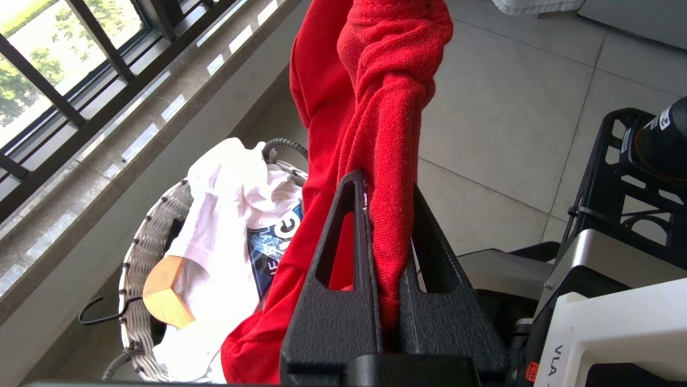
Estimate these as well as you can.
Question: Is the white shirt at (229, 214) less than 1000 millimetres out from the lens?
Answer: yes

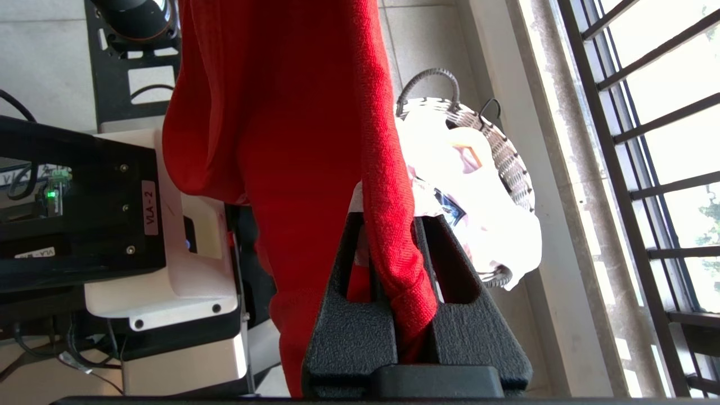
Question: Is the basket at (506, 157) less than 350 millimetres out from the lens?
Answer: no

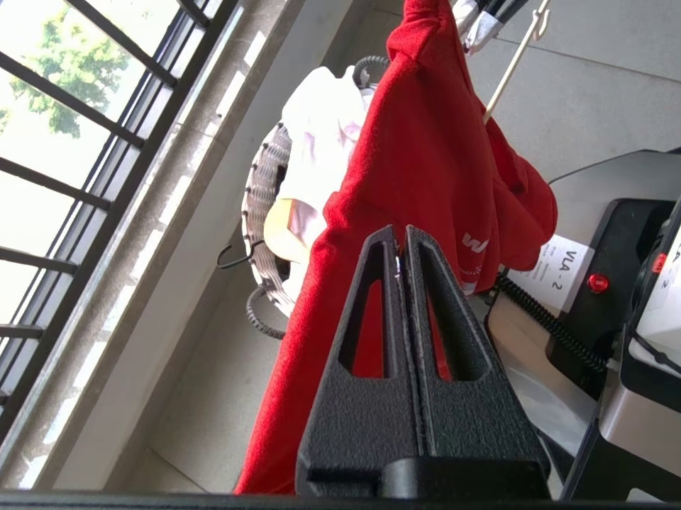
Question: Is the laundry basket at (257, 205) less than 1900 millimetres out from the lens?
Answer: yes

